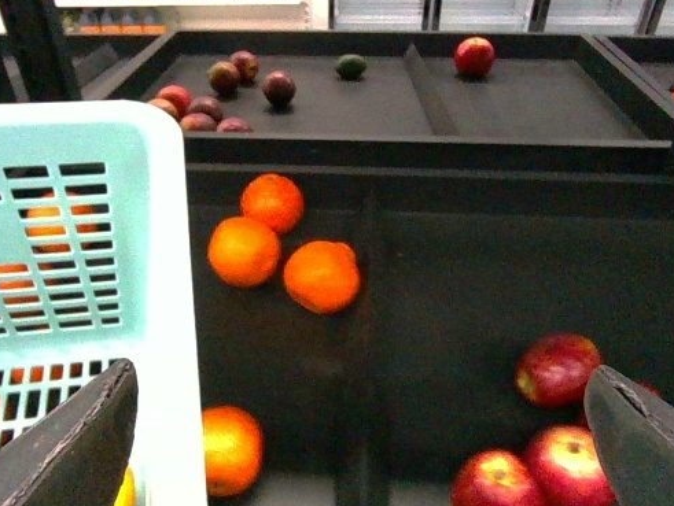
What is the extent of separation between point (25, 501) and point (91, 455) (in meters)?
0.015

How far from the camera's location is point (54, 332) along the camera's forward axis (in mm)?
383

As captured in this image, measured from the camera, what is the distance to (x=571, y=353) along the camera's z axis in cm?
56.7

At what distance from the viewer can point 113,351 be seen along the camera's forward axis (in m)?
0.404

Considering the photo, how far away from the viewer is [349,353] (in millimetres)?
616

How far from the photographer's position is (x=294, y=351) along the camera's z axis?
0.598m

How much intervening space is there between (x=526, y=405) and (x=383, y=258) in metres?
0.287

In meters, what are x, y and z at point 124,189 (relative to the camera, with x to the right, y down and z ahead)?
(-0.127, -0.038, 0.322)

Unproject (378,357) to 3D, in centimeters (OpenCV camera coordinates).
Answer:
(4.6, 11.7, 61.5)

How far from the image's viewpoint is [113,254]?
35.2cm

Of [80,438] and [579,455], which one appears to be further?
[579,455]

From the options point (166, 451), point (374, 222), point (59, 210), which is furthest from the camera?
point (374, 222)

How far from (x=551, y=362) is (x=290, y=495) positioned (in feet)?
0.955

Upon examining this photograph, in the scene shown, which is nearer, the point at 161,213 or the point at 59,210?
the point at 161,213

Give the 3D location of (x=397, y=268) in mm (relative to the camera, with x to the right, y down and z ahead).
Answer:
(84, 21, 772)

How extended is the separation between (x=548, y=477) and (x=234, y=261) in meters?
0.381

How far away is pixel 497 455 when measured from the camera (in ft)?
1.541

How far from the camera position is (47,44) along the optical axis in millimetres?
753

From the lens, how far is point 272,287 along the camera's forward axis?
0.708 meters

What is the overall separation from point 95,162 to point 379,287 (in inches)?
18.02

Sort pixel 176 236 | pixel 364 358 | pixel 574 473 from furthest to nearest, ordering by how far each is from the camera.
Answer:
pixel 364 358 → pixel 574 473 → pixel 176 236
